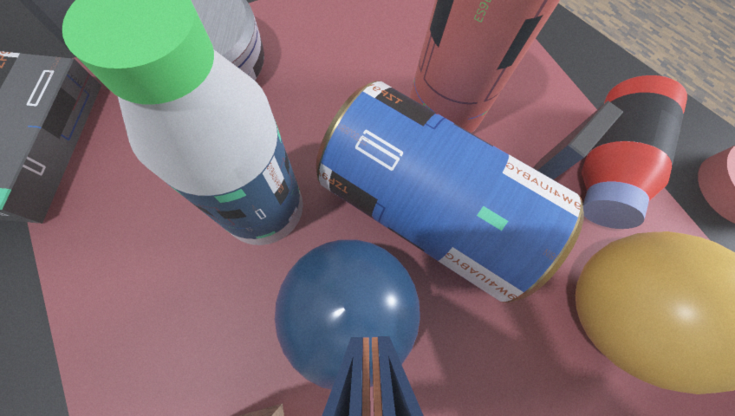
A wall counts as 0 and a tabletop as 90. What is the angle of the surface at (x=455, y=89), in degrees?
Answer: 0
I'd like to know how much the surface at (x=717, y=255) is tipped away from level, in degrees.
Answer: 34
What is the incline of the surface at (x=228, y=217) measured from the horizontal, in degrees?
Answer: 90
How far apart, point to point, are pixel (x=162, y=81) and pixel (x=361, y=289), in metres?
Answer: 0.091
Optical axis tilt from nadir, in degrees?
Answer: 20
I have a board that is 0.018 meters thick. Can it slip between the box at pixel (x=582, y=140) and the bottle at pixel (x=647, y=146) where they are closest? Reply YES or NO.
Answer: NO
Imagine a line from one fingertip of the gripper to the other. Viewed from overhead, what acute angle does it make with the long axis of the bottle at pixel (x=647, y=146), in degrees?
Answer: 60
